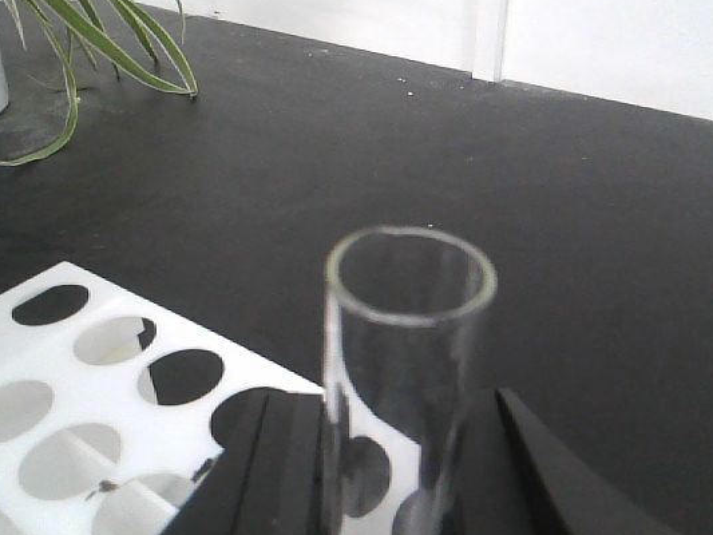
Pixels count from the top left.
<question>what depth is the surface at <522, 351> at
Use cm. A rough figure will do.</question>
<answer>around 34 cm</answer>
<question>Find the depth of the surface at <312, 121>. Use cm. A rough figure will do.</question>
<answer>around 61 cm</answer>
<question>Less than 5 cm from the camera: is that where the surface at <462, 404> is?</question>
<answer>no</answer>
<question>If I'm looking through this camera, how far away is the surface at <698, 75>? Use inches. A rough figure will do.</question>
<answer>around 22 in</answer>
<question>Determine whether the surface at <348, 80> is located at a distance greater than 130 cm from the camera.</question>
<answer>no</answer>
